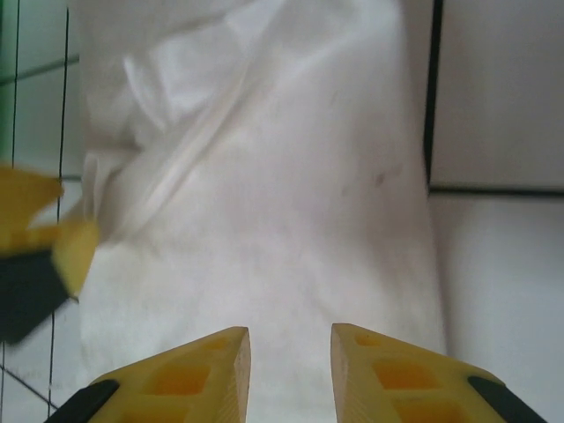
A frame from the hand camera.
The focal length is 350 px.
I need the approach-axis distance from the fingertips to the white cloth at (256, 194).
0.102 m.
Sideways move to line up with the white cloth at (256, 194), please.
0.016 m left.
